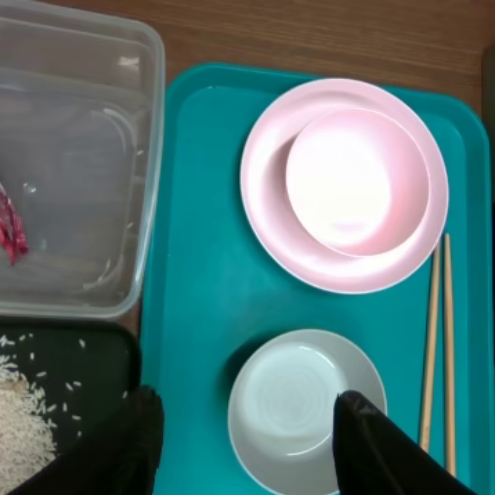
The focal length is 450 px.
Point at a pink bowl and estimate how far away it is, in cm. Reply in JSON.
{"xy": [357, 187], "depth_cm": 39.4}
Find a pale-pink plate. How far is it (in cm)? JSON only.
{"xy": [342, 274], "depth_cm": 37.6}
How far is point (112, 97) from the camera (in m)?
0.37
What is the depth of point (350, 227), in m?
0.39
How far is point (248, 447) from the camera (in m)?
0.34
